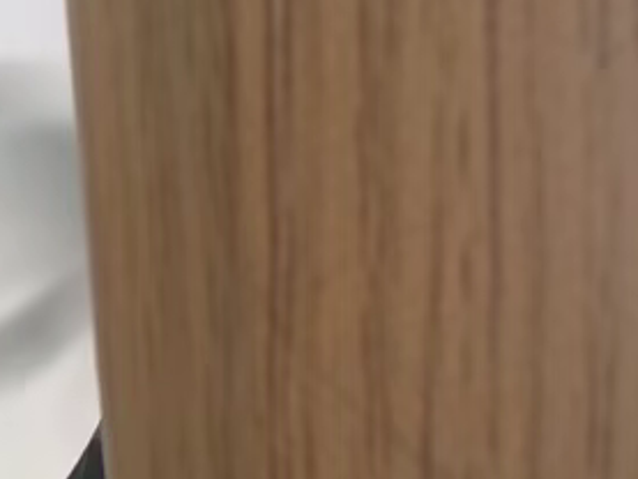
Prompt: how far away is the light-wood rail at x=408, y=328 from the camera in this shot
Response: Looks like 5.3 cm.

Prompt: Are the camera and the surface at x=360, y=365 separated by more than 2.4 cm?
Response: Yes.

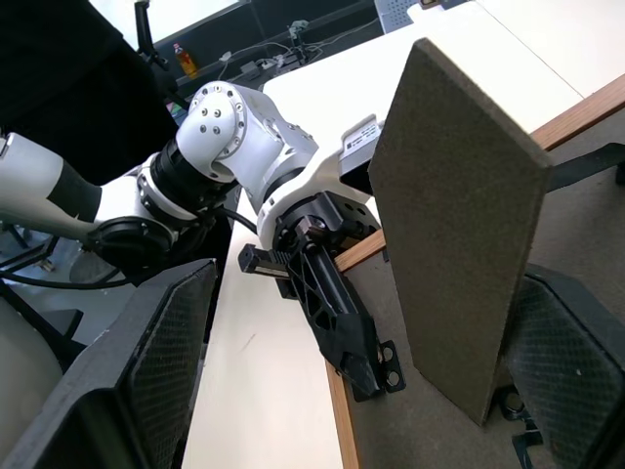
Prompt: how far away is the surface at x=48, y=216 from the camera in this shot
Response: Looks like 28.8 cm.

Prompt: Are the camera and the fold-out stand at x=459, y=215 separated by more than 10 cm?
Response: No.

